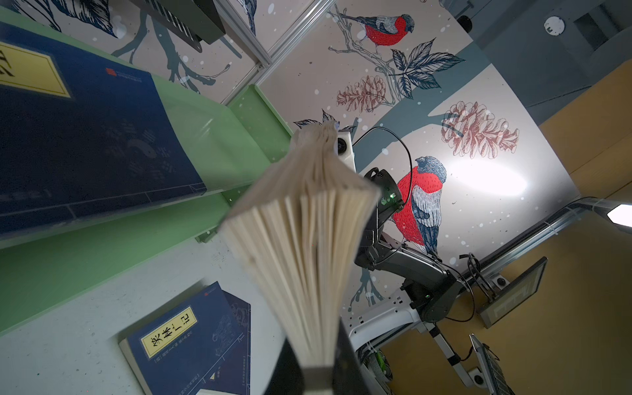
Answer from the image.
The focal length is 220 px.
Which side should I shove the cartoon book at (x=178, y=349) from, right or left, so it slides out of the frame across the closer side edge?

right

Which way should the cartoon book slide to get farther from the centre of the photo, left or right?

left

